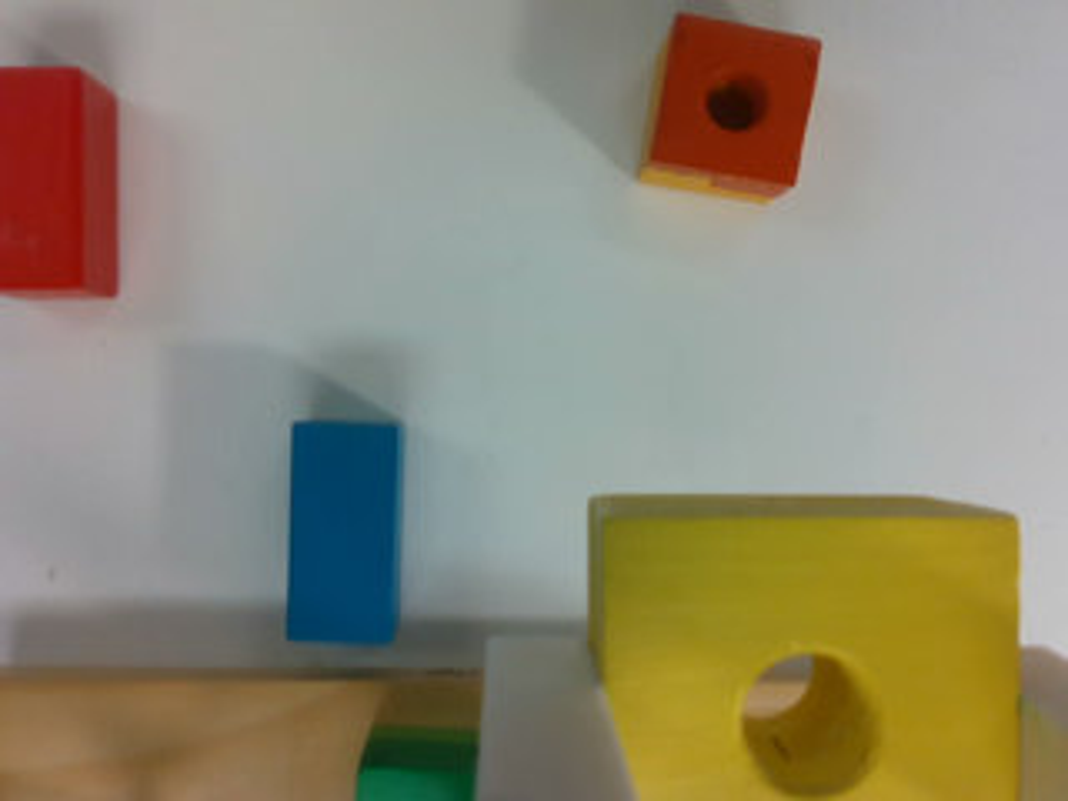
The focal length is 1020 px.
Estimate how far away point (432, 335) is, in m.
0.305
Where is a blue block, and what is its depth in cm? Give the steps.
Pixel: (345, 462)
Endpoints: (342, 642), (347, 425)
Apparent size = √((347 - 342)² + (642 - 425)²) = 217 px
Physical size ≈ 5.9 cm
Depth = focal length · physical size / apparent size = 1020 · 5.9 / 217 = 27.7 cm
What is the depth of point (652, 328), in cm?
30.6
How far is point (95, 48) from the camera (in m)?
0.302
